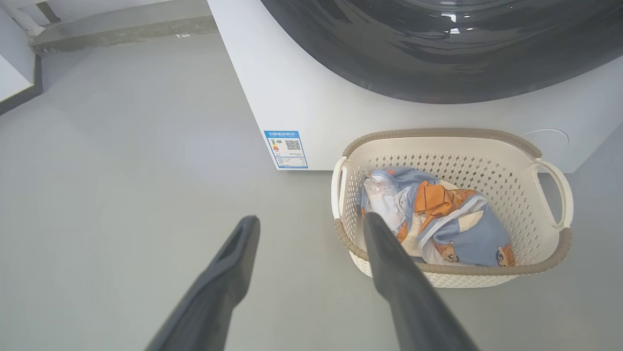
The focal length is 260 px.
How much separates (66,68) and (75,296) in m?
1.068

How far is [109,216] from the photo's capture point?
0.598 metres

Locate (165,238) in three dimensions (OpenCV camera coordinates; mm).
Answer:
(-305, 131, 544)

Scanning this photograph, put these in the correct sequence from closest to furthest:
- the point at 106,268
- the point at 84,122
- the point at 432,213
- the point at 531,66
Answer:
the point at 531,66, the point at 432,213, the point at 106,268, the point at 84,122

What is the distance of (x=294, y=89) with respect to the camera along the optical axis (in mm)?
404

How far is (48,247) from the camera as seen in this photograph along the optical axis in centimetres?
56.8

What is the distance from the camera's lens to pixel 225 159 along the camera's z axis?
651 mm

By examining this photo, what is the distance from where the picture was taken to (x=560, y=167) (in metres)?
0.455

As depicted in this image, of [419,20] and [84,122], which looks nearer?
[419,20]

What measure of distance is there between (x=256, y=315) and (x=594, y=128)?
2.011ft

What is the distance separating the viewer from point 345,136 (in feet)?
1.544

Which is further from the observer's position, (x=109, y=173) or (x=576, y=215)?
(x=109, y=173)

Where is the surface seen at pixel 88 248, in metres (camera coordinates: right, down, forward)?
(-0.480, 0.157, 0.554)

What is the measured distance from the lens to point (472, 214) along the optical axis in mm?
354

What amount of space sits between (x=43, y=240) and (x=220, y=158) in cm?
43.5

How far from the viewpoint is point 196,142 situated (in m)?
0.702

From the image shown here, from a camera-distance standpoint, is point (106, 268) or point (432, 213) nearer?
point (432, 213)

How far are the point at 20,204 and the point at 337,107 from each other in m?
0.851

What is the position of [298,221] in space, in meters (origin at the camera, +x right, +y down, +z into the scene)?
(-0.027, 0.093, 0.522)

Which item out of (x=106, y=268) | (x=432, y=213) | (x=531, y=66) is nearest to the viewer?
(x=531, y=66)

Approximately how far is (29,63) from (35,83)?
13.4 cm

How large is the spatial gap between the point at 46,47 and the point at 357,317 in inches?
63.98

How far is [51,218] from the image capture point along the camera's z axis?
614 millimetres
